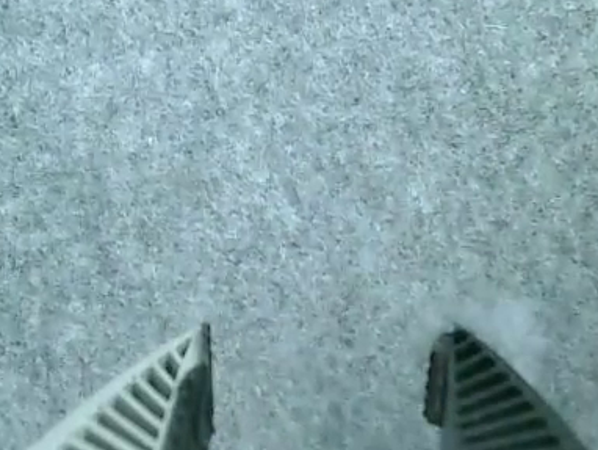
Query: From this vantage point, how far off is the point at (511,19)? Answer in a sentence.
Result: The point at (511,19) lies at roughly 23.6 cm from the camera.
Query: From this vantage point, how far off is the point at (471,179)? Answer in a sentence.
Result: The point at (471,179) lies at roughly 23.1 cm from the camera.
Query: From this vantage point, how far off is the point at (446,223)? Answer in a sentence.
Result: The point at (446,223) lies at roughly 22.9 cm from the camera.
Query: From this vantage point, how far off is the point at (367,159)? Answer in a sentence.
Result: The point at (367,159) lies at roughly 22.6 cm from the camera.
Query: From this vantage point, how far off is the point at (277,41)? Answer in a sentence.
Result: The point at (277,41) lies at roughly 22.4 cm from the camera.
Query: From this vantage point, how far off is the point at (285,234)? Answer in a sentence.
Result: The point at (285,234) lies at roughly 22.1 cm from the camera.
